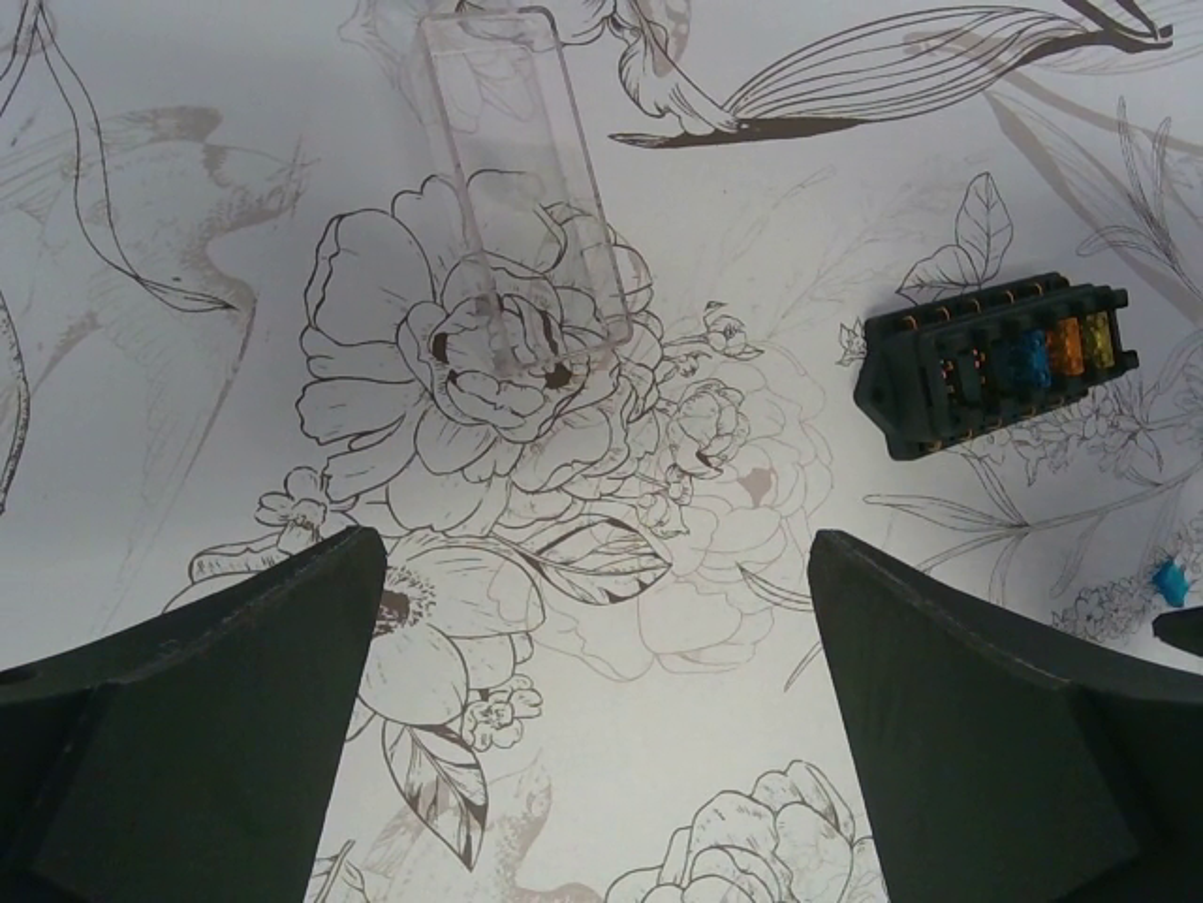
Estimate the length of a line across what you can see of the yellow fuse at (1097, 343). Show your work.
Actual size ≈ 1.8 cm
Edges: (1093, 315), (1101, 367)
Size in the image = sqrt((1101 - 1093)^2 + (367 - 315)^2) = 53 px
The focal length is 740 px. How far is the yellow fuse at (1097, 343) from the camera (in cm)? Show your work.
Distance = focal length * actual size / size in the image = 740 * 1.8 / 53 = 25.1 cm
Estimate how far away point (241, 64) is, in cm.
18.8
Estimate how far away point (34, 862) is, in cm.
6.3
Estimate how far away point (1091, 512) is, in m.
0.306
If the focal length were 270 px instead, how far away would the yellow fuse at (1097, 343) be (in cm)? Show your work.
Distance = focal length * actual size / size in the image = 270 * 1.8 / 53 = 9.2 cm
